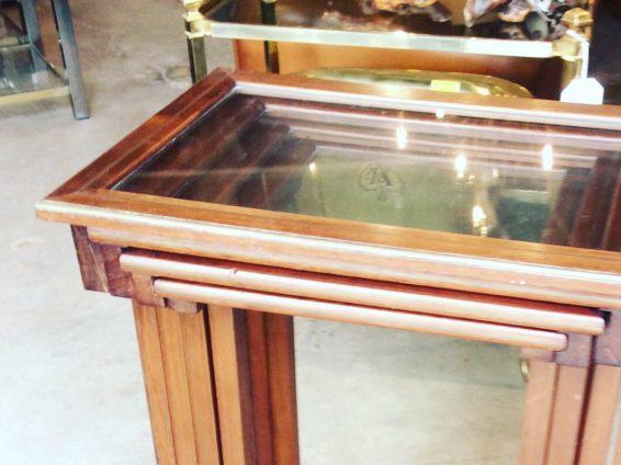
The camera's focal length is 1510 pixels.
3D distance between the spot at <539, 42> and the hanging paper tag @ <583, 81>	0.53 m
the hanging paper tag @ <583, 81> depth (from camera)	1.58 m
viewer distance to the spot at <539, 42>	2.09 m
